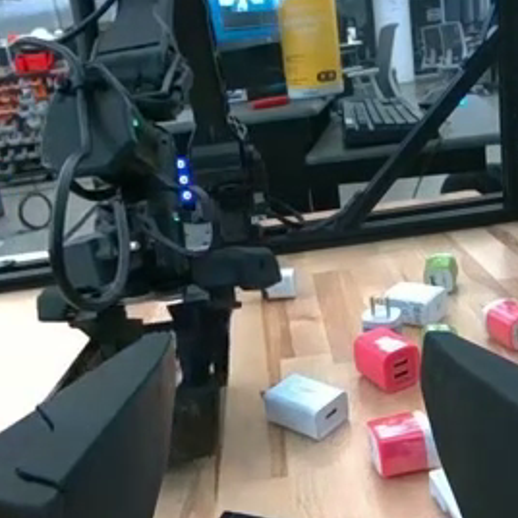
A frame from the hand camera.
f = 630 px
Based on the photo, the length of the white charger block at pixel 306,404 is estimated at 2 inches.
